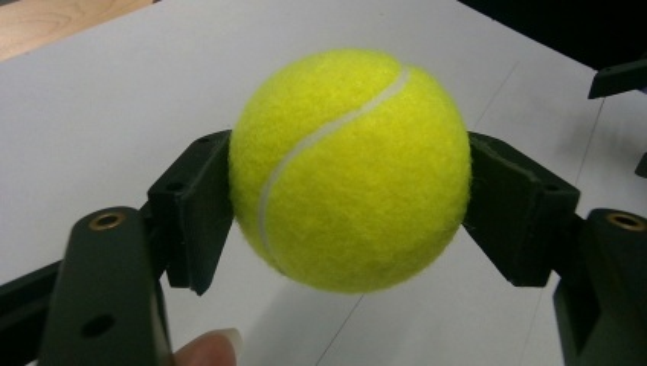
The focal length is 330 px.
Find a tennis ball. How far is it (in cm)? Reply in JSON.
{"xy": [348, 148], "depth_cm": 7.6}
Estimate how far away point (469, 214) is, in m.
0.103
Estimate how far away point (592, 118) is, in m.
0.332
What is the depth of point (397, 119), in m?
0.078
